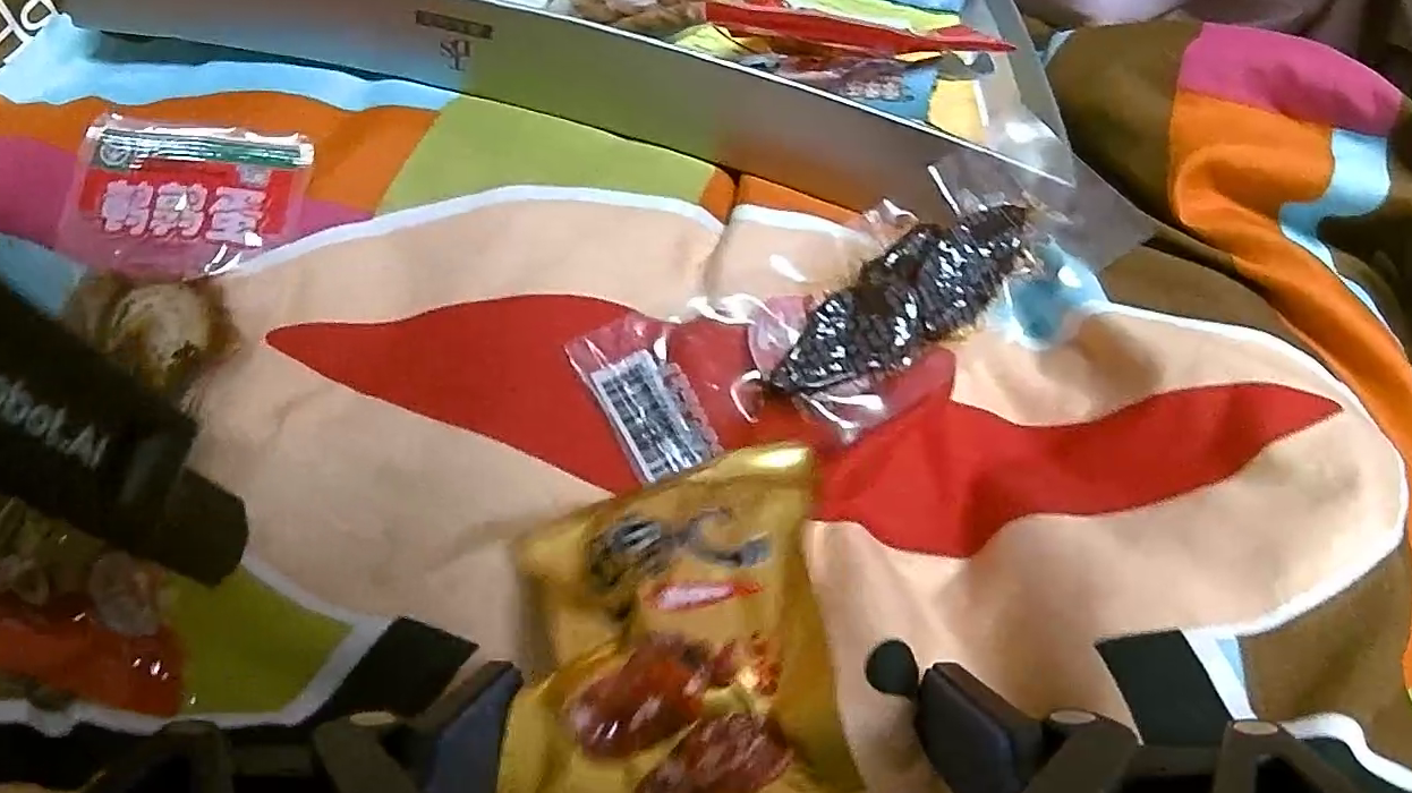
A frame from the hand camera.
Input: Confirm or deny: the dark snack at [938, 278] is wider than 1cm.
Output: Yes
Input: What distance is there between the blanket at [1266, 446] and the dark snack at [938, 278]? Use cm.
Output: 9cm
Input: I need to know which of the blanket at [1266, 446] and the yellow biscuit packet at [680, 764] is farther from the camera.
Output: The blanket
Input: Estimate depth: the dark snack at [938, 278]. Use cm.
Output: 19cm
